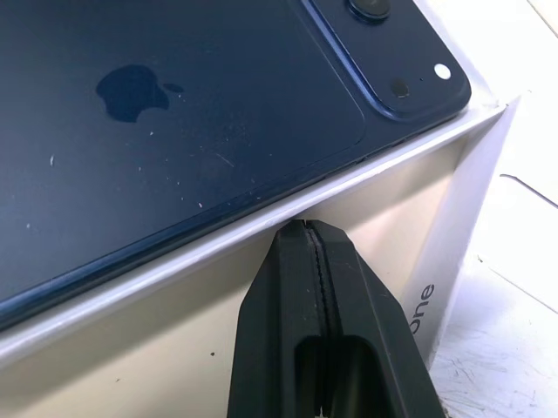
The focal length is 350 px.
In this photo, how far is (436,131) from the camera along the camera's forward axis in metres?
0.108

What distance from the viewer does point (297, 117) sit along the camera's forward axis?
89mm

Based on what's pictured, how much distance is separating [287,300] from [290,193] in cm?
3.1

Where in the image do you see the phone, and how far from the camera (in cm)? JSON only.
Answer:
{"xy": [175, 131], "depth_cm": 8.0}

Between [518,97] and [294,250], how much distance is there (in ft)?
0.376

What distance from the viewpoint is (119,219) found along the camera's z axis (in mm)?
70

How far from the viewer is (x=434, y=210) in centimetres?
12.1

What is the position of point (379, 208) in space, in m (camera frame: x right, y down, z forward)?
(0.035, 0.000, 0.116)

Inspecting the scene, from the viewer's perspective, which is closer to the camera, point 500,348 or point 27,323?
point 27,323

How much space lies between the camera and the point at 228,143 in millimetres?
82

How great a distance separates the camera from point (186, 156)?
78 mm

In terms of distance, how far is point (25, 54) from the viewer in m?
0.080

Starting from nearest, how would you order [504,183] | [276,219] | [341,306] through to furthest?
[341,306] → [276,219] → [504,183]

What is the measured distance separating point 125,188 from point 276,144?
0.119 feet

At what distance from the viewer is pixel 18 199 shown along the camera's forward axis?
68 millimetres

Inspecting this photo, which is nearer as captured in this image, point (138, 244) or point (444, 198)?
point (138, 244)

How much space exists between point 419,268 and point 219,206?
0.232ft

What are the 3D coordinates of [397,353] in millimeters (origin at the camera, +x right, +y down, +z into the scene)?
(20, 24, 57)
